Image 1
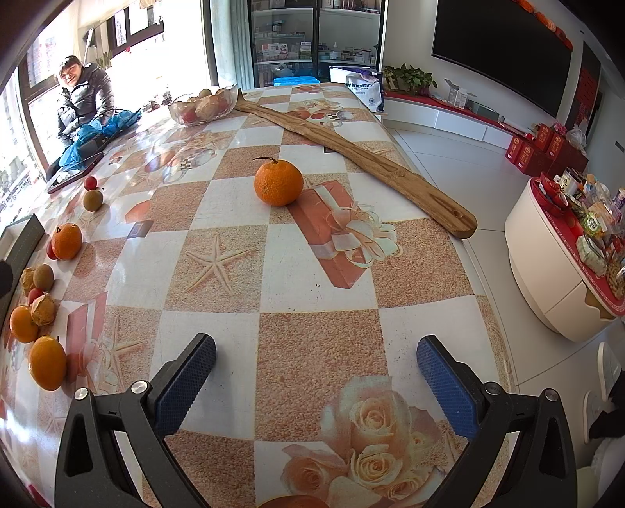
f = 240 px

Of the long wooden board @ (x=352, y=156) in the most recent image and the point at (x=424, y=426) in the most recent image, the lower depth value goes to the point at (x=424, y=426) in the most recent image.
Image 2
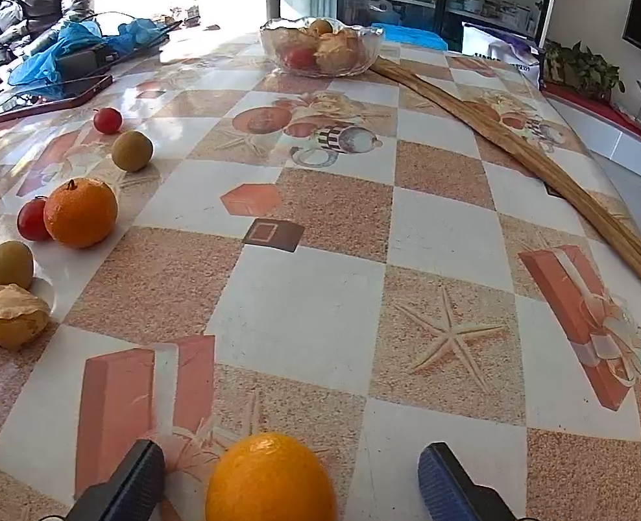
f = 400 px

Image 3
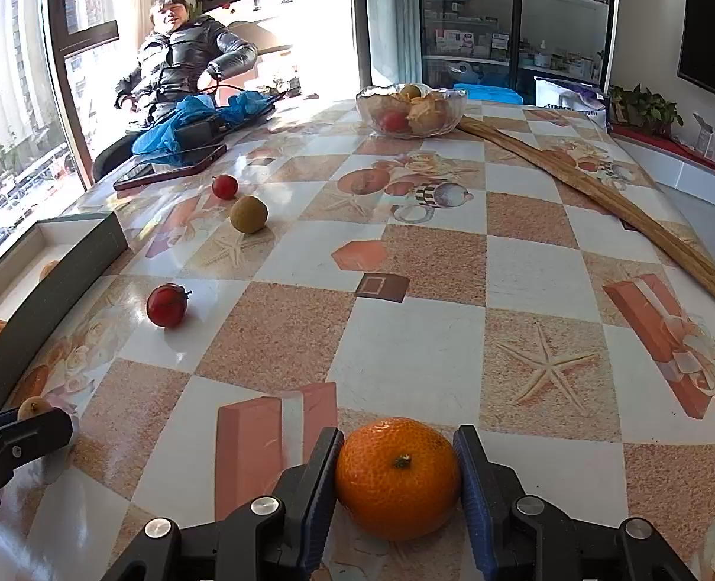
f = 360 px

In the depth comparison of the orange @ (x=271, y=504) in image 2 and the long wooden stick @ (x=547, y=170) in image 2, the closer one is the orange.
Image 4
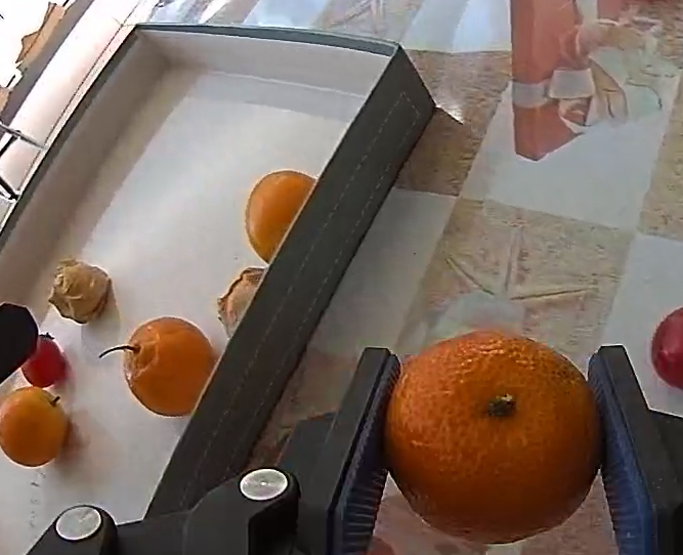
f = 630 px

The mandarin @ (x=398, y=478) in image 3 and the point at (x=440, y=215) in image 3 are seven inches apart.
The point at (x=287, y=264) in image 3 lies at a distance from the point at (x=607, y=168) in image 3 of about thirteen inches.
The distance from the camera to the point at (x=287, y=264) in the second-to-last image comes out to eight inches.
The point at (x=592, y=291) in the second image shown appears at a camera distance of seven inches.
